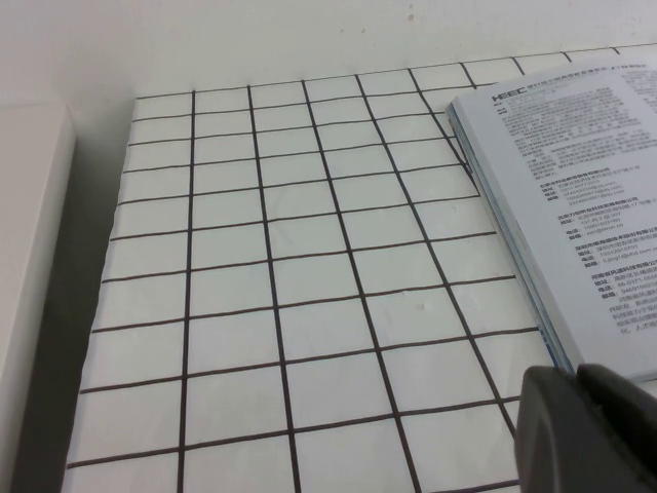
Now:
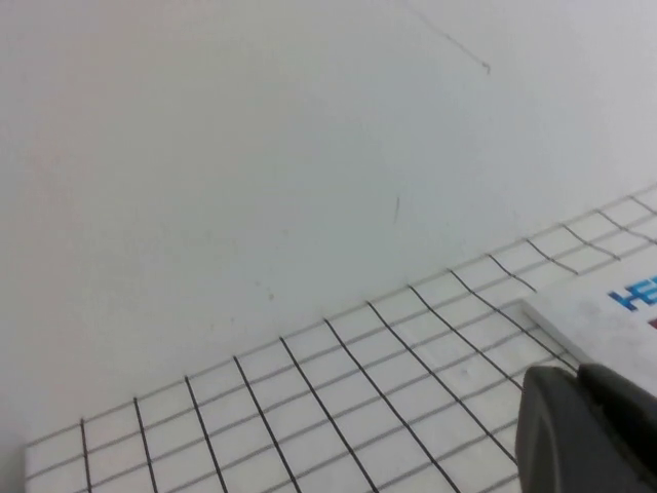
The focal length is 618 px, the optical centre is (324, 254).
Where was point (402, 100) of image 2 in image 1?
out of view
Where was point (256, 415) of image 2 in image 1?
[370, 122]
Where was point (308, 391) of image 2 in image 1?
[429, 114]
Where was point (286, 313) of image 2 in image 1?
[426, 34]
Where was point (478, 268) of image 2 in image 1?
[652, 46]
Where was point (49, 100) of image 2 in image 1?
out of view
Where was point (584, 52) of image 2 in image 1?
out of view
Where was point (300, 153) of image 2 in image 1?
out of view
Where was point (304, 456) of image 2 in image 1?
[413, 163]
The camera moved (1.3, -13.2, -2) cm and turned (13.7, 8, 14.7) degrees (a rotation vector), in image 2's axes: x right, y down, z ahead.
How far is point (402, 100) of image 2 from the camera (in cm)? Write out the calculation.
Match in image 1: out of view, so can't triangulate
Depth by eye ≈ 59.6 cm
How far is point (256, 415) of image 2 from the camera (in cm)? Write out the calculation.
Match in image 1: (370, 122)
Lens distortion: small
With the camera's turn undone = (370, 122) rotated by (-13.7, -8, -14.7) degrees = (268, 274)
Disparity in y = 274 - 415 = -141 px
Pixels from centre = 274 - 254 = 20 px
Depth = (focal length × move down - pixels from centre × move ahead) / disparity = (618 × (-13.2) - 20 × (-2)) / (-141) = (-8157.6 - (-40)) / (-141) = -8117.6 / (-141) = 57.6 cm
